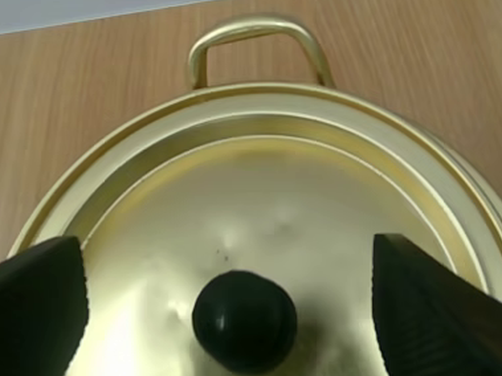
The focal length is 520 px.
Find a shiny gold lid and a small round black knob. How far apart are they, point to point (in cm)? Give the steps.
Shiny gold lid: pixel (301, 193), depth ~ 17.6 cm
Small round black knob: pixel (244, 321), depth ~ 13.6 cm
Offset across the image ~ 3.3 cm
Depth offset = 17.6 - 13.6 = 4.0 cm
Distance = sqrt(offset across the image**2 + depth offset**2) = sqrt(3.3**2 + 4.0**2) = 5.2 cm
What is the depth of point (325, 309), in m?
0.156
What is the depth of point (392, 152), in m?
0.175
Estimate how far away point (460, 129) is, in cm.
25.2
